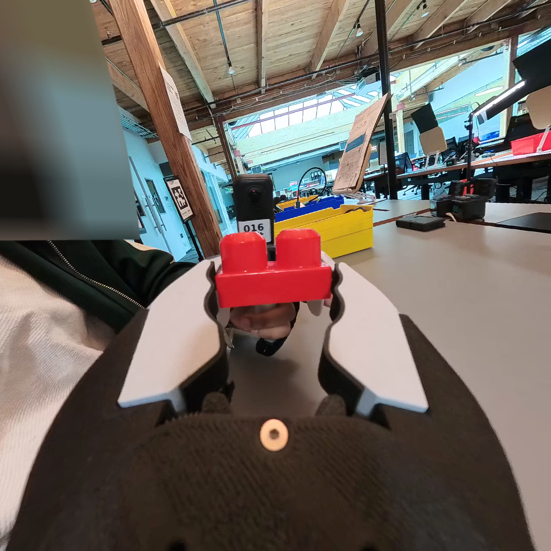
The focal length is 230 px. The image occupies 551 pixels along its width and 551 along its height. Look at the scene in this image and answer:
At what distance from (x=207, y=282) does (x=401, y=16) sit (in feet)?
20.185

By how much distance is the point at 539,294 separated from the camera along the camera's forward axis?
27.6cm

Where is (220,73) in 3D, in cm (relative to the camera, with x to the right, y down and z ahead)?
(-106.4, -392.4, 449.9)

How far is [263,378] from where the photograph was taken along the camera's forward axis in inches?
10.42

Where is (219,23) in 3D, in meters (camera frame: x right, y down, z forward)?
(-0.789, -3.564, 3.268)

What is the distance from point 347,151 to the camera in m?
1.339

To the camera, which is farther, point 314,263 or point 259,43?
point 259,43

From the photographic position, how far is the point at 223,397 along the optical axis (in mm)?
60

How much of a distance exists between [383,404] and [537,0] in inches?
341.85

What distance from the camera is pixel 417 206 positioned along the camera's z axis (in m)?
0.892

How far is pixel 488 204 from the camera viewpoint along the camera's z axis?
2.213ft

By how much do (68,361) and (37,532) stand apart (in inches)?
10.18

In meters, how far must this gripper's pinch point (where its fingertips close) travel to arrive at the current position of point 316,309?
0.085

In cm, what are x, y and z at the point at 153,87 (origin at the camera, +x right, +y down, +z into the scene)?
(-82.7, -127.9, 156.9)

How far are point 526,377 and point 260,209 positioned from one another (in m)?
0.288

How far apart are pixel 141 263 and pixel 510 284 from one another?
0.549 metres

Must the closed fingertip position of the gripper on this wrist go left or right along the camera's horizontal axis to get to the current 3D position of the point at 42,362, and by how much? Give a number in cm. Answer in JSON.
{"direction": "left", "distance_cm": 21.6}

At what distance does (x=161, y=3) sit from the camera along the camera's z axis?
2563mm

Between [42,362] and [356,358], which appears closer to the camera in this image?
[356,358]

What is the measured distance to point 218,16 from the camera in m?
3.162

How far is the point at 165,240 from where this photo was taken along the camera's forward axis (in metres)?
4.802

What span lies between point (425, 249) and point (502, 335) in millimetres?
297

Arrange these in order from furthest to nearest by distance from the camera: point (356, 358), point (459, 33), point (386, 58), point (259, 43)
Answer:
point (459, 33), point (259, 43), point (386, 58), point (356, 358)

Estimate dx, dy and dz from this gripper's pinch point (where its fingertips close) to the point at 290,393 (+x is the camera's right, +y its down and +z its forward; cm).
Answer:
(1.5, 12.8, 9.0)

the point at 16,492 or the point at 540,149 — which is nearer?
the point at 16,492

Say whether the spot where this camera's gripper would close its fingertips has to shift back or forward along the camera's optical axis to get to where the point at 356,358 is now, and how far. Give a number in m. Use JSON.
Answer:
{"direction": "back", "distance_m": 0.073}

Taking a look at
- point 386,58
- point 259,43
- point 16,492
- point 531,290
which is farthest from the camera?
point 259,43
